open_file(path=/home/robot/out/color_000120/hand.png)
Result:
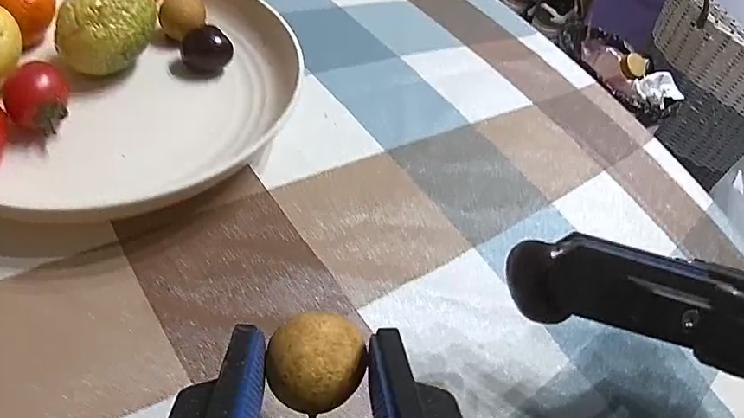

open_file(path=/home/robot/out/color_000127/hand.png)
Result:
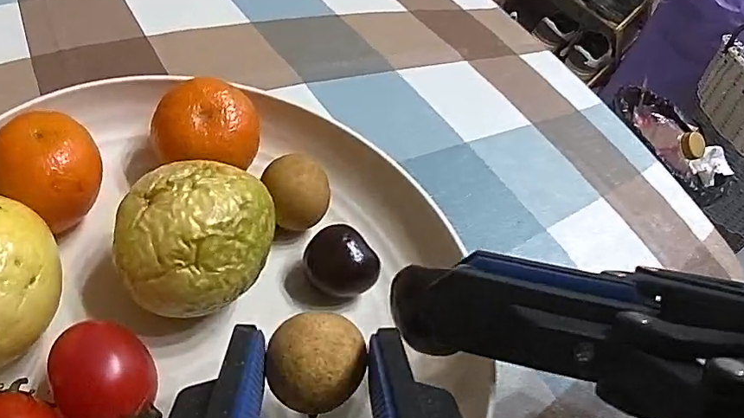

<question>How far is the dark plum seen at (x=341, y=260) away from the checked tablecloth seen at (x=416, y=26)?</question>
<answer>24.0 cm.</answer>
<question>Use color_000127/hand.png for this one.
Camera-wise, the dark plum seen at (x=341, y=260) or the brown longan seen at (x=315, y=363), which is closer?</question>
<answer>The brown longan.</answer>
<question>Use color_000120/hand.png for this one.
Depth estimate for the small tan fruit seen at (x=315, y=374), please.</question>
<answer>11.7 cm.</answer>
